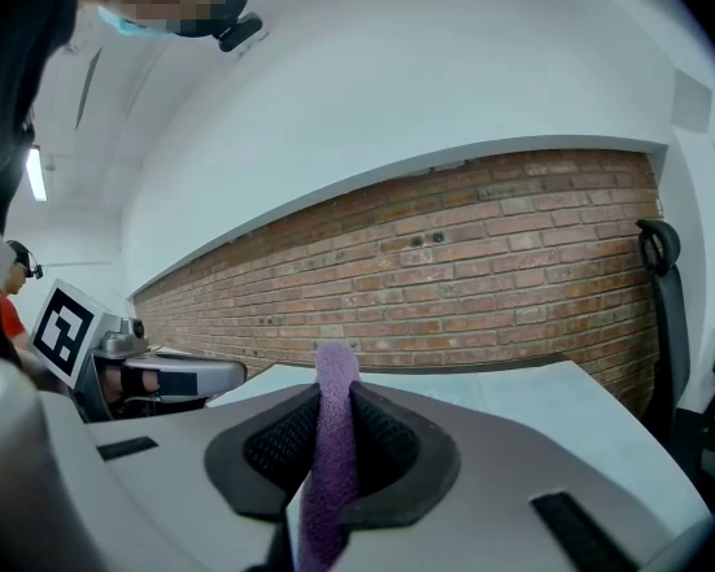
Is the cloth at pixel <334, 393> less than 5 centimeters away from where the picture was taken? Nope.
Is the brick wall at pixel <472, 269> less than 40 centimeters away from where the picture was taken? Nope.
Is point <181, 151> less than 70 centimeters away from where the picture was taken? Nope.
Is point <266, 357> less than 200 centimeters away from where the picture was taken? Yep.
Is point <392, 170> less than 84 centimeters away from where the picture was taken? Yep.
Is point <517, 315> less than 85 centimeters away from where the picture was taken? Yep.
